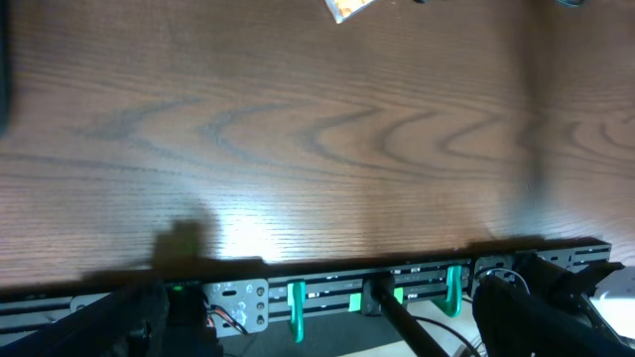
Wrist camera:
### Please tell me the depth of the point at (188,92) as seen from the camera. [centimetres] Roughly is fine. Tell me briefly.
Roughly 34 cm.

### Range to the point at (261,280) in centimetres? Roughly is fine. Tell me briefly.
Roughly 38 cm.

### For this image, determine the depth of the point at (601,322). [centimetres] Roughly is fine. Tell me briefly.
Maybe 35 cm.

